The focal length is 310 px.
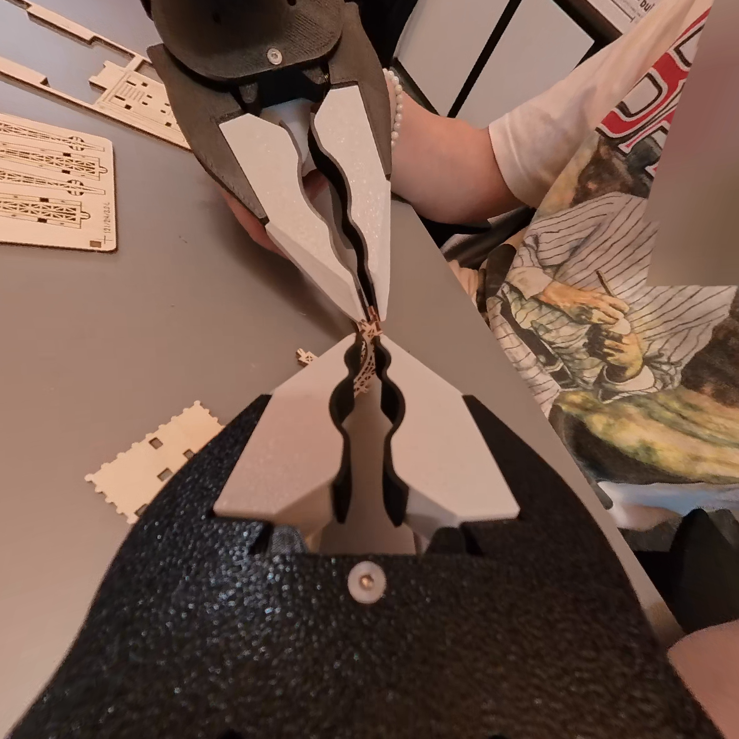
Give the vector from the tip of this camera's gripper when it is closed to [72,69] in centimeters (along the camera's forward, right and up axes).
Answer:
(5.3, -19.7, 18.4)

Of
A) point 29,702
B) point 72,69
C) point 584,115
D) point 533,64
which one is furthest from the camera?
point 533,64

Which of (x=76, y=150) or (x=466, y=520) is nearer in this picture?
(x=466, y=520)

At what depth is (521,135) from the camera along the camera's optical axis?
320 mm

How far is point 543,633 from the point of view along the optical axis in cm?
4.5

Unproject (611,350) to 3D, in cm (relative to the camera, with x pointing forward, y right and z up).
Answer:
(26.7, 20.8, 1.6)

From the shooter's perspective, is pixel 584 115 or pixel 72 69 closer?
pixel 72 69

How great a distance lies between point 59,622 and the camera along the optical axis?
97 millimetres

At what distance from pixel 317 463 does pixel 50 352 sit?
0.442 feet

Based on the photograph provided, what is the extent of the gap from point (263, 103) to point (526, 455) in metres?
0.175

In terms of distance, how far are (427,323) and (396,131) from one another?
0.165 m

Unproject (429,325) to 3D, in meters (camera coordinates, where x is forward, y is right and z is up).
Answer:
(0.246, 0.047, 0.035)

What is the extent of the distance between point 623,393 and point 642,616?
0.272 metres

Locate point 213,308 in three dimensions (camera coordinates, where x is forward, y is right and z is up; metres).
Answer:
(0.170, -0.086, 0.033)

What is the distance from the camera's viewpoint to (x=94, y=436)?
12.2 centimetres

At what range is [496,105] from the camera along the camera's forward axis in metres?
2.071

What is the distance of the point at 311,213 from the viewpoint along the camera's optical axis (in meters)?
0.136

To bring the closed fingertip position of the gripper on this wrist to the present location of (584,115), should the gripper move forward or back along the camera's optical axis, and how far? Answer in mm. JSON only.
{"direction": "forward", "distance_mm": 137}

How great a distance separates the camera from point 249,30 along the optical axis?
4.77 inches

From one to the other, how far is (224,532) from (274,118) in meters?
0.174

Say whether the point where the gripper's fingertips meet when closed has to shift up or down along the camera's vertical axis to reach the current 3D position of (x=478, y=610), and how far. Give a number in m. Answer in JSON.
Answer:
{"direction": "down", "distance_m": 0.051}

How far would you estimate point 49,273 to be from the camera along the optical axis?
0.467 ft

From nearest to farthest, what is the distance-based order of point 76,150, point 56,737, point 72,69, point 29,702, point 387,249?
point 56,737 < point 29,702 < point 387,249 < point 76,150 < point 72,69

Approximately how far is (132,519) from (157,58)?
0.174m

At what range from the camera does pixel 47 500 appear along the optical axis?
0.108m

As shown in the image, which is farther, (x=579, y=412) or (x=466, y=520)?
(x=579, y=412)

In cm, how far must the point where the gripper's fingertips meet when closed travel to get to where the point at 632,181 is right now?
28.2
